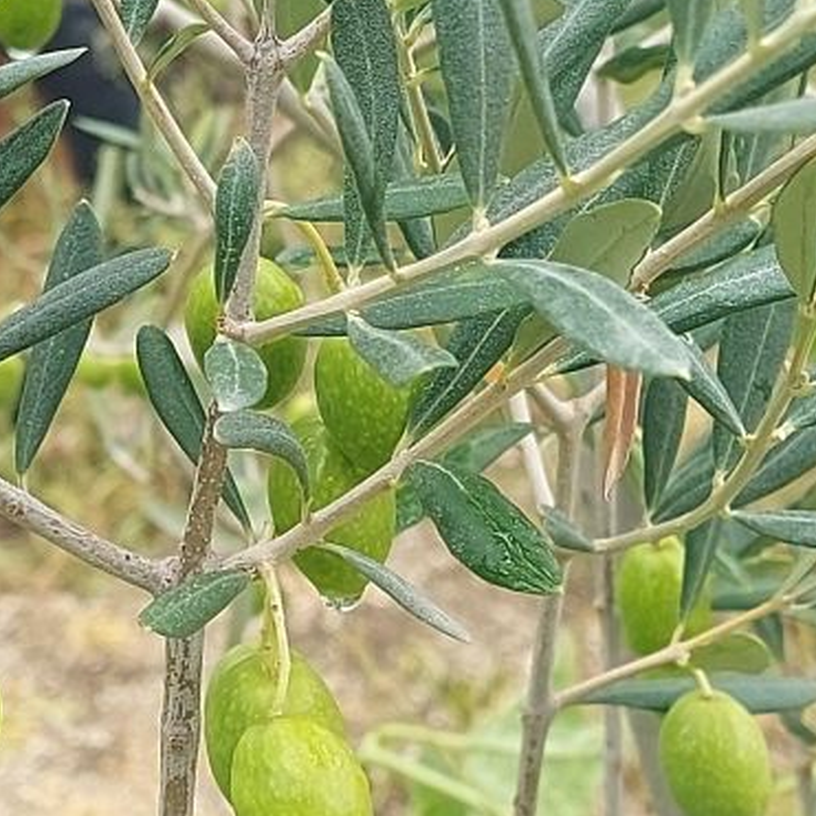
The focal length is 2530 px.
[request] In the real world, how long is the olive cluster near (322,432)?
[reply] About 4.3cm.
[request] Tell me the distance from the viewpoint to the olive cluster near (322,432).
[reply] 33.2cm or so.
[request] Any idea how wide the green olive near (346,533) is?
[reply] 1.5cm, roughly.
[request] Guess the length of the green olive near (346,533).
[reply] Looks like 2.3cm.
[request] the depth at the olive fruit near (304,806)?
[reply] Roughly 29.0cm.
